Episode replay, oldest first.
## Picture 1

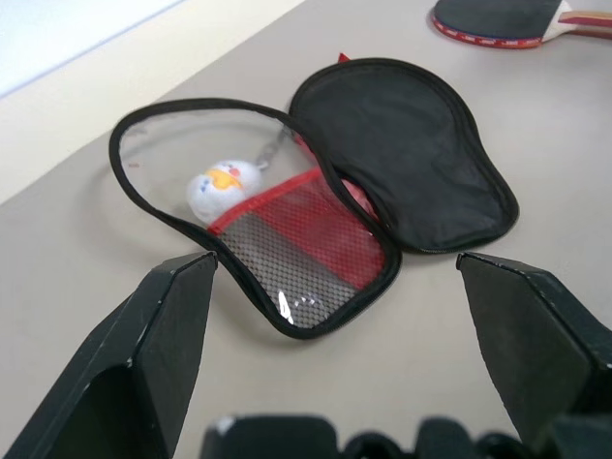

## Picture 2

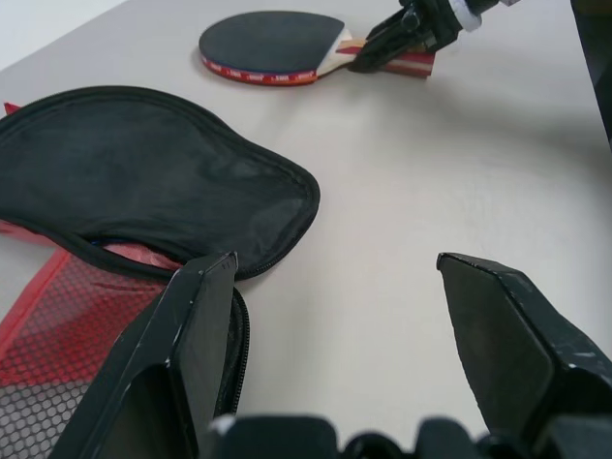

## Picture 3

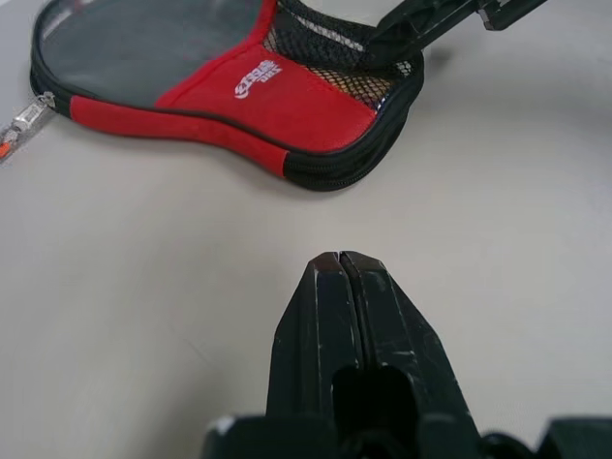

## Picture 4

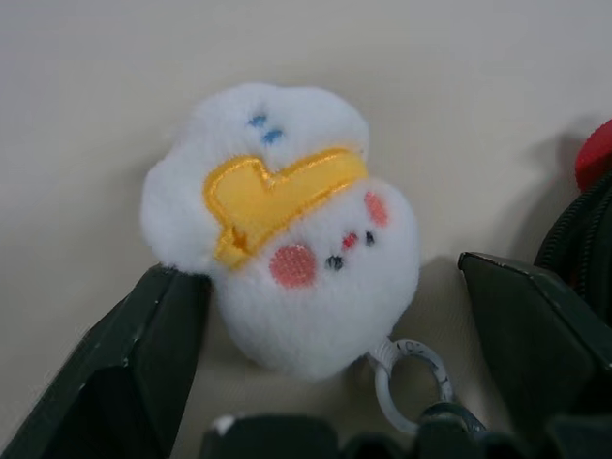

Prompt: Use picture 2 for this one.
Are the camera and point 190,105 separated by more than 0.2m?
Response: yes

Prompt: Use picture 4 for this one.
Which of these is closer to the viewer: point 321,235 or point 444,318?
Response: point 321,235

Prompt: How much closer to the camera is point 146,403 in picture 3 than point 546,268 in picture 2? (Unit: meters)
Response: 0.09m

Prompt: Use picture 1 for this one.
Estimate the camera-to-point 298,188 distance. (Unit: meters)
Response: roughly 0.31m

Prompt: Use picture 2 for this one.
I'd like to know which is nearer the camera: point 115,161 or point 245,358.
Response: point 245,358

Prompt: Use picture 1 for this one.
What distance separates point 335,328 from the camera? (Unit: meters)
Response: roughly 0.25m

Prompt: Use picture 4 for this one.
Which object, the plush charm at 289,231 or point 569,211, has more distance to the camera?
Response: point 569,211

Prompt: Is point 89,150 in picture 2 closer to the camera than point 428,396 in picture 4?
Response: no

